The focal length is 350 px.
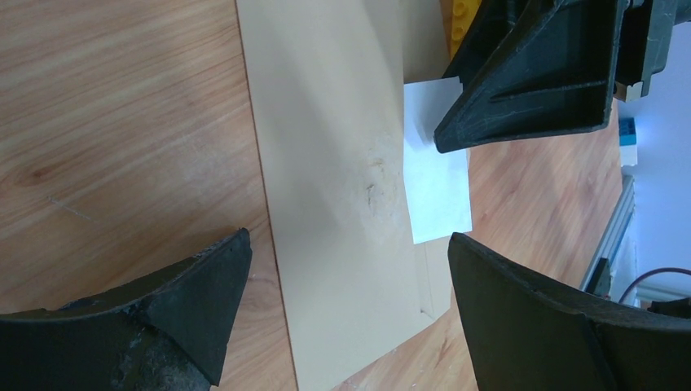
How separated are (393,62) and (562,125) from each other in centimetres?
9.7

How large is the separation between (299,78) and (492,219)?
0.707 feet

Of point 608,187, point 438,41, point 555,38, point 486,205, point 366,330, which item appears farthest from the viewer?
point 608,187

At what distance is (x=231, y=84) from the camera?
0.143 metres

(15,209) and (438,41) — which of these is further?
(438,41)

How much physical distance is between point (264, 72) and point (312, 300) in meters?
0.112

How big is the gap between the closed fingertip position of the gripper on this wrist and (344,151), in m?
0.057

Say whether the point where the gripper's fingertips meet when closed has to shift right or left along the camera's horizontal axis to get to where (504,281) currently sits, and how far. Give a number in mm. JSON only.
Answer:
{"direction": "right", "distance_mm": 43}

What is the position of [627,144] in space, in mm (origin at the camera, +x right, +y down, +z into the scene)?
(461, -91, 581)

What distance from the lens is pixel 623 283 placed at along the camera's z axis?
27.10 inches

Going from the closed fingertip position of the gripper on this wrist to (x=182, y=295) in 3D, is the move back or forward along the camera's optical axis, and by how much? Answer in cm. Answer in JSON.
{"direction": "back", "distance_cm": 6.0}

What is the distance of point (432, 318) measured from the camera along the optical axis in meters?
0.256

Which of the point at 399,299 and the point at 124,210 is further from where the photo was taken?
the point at 399,299

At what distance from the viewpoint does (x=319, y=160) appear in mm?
176

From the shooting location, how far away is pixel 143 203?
126 millimetres

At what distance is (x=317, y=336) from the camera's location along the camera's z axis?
0.186m

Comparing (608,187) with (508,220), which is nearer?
(508,220)

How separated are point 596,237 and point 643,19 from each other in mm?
484

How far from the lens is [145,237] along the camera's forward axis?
0.420ft

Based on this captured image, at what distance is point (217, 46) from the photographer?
0.138 metres

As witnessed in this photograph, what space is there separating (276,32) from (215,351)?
0.427 ft

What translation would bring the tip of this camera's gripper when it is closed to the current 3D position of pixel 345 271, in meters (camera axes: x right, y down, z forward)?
(-0.002, 0.023, 0.045)

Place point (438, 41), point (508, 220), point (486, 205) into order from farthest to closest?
point (508, 220) > point (486, 205) > point (438, 41)

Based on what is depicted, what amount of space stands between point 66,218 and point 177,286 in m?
0.057

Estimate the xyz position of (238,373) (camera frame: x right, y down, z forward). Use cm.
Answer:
(-5.1, 7.9, 15.8)

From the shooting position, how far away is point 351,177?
0.191m

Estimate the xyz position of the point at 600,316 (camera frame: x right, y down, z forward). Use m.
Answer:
(0.048, 0.023, 0.068)
